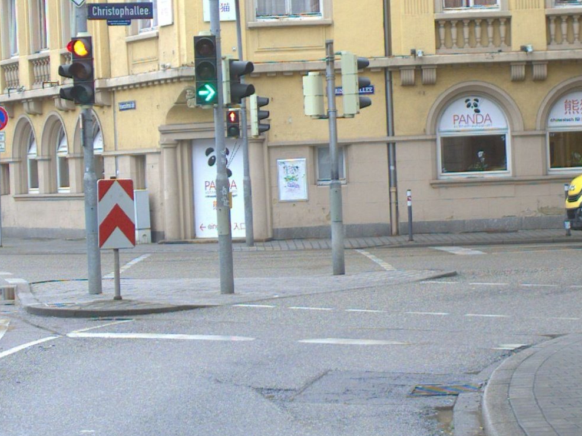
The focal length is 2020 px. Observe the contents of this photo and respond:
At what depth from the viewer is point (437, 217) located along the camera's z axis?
43.1 m

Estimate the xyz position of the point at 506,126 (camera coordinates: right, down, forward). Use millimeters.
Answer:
(4619, -1942, 43364)

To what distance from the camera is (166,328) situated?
19.3 metres

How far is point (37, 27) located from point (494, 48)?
45.4ft

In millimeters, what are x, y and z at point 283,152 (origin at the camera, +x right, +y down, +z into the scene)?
(-163, -1401, 43002)

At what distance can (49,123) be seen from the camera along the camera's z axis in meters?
52.7

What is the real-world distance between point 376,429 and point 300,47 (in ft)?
103

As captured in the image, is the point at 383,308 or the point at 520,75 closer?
the point at 383,308

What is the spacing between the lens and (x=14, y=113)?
46921mm

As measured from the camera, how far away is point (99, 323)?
19974mm

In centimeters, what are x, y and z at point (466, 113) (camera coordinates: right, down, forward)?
(375, -223, 4337)

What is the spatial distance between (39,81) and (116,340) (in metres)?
34.4

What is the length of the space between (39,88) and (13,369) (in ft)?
118

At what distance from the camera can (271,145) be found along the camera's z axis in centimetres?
4299

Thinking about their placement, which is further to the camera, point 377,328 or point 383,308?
point 383,308

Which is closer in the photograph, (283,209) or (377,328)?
(377,328)

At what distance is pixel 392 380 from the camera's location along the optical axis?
14.8 m

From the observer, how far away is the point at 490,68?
4296cm

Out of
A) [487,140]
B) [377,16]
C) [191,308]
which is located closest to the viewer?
[191,308]

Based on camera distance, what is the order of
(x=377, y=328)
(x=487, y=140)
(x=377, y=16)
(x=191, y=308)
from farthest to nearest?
1. (x=487, y=140)
2. (x=377, y=16)
3. (x=191, y=308)
4. (x=377, y=328)

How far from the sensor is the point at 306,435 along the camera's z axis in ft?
38.0

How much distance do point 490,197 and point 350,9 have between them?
4.96m

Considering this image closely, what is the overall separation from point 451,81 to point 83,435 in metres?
32.2
